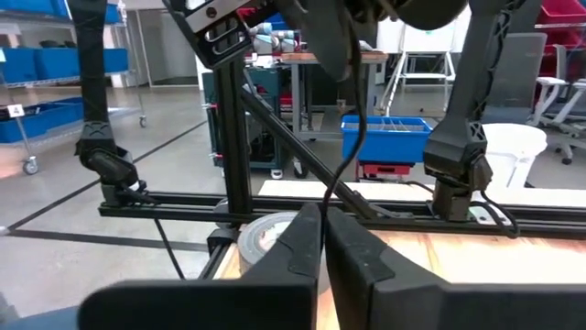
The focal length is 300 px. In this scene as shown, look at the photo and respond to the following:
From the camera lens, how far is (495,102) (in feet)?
8.082

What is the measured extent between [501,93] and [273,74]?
1.880m

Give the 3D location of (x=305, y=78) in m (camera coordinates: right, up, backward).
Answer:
(0.092, 0.736, -2.467)

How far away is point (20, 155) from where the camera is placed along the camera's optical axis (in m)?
2.985

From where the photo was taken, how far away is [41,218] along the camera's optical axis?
2002mm

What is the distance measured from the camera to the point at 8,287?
143.1 cm

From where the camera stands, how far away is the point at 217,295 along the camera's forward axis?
0.035 meters

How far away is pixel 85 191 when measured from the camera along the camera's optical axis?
2369 mm

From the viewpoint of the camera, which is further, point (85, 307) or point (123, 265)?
point (123, 265)

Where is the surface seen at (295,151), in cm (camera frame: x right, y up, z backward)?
(0.1, 2.4, -46.6)

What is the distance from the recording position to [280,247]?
0.234 feet

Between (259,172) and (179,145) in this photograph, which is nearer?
(259,172)

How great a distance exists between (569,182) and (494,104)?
2.719 ft

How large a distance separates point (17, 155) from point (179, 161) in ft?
5.580

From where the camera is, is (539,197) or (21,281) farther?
(21,281)

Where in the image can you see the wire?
(341, 169)

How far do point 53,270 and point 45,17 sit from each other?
2845 millimetres

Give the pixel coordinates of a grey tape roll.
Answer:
(270, 233)

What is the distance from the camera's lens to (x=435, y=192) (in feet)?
1.637
